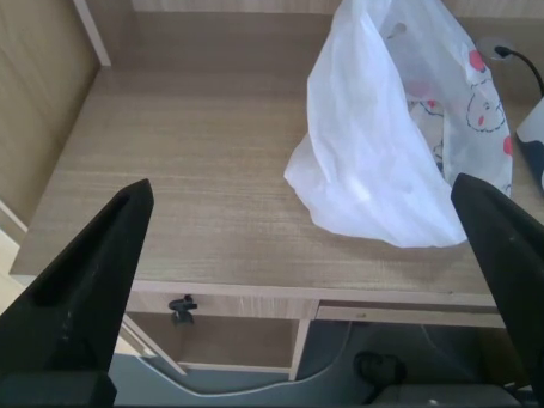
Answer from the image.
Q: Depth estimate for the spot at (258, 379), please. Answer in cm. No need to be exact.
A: 99 cm
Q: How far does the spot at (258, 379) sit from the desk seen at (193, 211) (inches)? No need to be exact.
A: 28 in
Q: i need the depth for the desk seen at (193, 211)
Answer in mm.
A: 422 mm
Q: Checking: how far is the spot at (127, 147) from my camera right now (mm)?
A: 471 mm
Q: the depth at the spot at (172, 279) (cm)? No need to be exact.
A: 38 cm
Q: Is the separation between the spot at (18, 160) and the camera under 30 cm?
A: No
